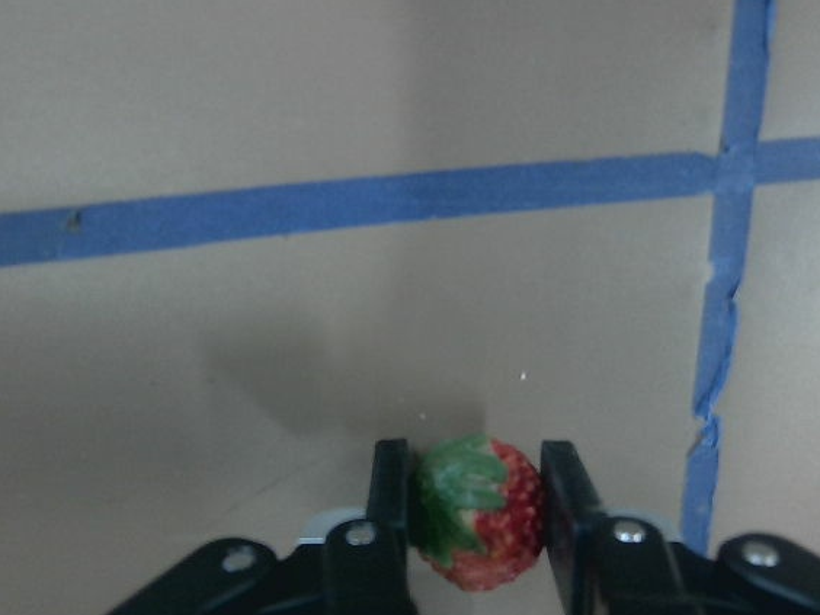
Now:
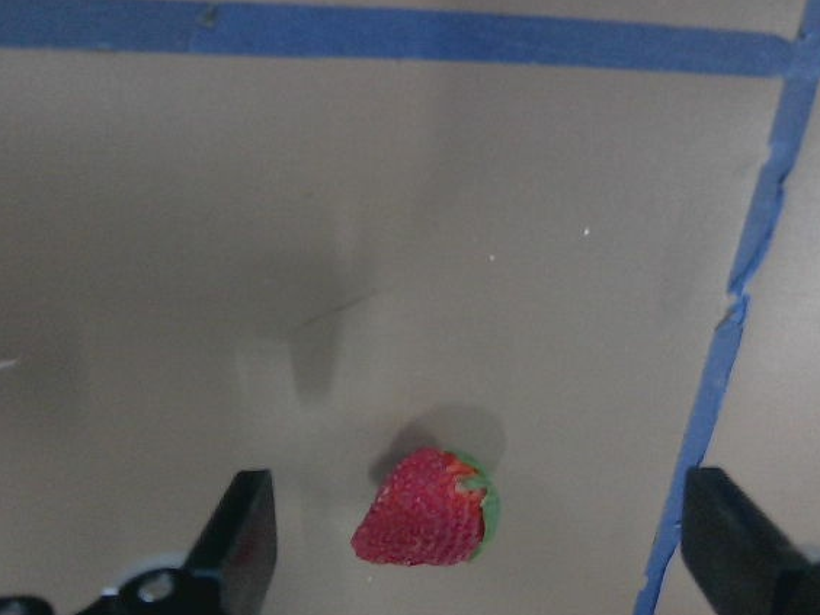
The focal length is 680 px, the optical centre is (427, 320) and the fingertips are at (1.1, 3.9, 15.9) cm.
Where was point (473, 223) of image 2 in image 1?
[395, 384]
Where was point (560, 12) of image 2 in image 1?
[451, 164]
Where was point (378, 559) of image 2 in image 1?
out of view
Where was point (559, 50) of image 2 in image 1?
[458, 201]
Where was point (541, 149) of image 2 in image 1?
[457, 301]
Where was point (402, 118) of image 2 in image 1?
[297, 293]
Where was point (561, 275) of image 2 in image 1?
[504, 424]
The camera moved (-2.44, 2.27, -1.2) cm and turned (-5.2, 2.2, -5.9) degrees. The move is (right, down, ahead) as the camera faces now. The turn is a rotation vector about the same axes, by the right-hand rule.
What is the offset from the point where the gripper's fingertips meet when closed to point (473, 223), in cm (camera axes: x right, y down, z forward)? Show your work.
Same point in image 1: (395, 384)
Lens distortion: small
Without the rotation = (395, 384) rotated by (5.2, -2.2, 5.9) degrees = (366, 317)
Parallax in x = 366 - 473 = -107 px
Pixels from centre = 366 - 427 = -61 px
Depth = (focal length * move right - pixels from centre * move ahead) / parallax = (680 * (-2.44) - (-61) * (-1.2)) / (-107) = (-1659.2 - 73.2) / (-107) = -1732.4 / (-107) = 16.2 cm
Right of the camera = (x - centre x) * depth / focal length = (473 - 427) * 16.2 / 680 = 1.1 cm
Down from the camera = (y - centre y) * depth / focal length = (223 - 320) * 16.2 / 680 = -2.3 cm
From the fingertips = (right, down, depth) - fingertips = (1.1, -2.3, 16.2) - (1.1, 3.9, 15.9) = (0.0, -6.2, 0.3) cm
Is that point where the fingertips would close? no
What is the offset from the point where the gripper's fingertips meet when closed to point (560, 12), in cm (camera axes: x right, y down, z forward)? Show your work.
Same point in image 1: (451, 164)
Lens distortion: small
Without the rotation = (451, 164) rotated by (5.2, -2.2, 5.9) degrees = (445, 100)
Parallax in x = 445 - 560 = -115 px
Pixels from centre = 445 - 427 = 18 px
Depth = (focal length * move right - pixels from centre * move ahead) / parallax = (680 * (-2.44) - 18 * (-1.2)) / (-115) = (-1659.2 - (-21.6)) / (-115) = -1637.6 / (-115) = 14.2 cm
Right of the camera = (x - centre x) * depth / focal length = (560 - 427) * 14.2 / 680 = 2.8 cm
Down from the camera = (y - centre y) * depth / focal length = (12 - 320) * 14.2 / 680 = -6.4 cm
From the fingertips = (right, down, depth) - fingertips = (2.8, -6.4, 14.2) - (1.1, 3.9, 15.9) = (1.7, -10.3, -1.7) cm
Is that point where the fingertips would close? no
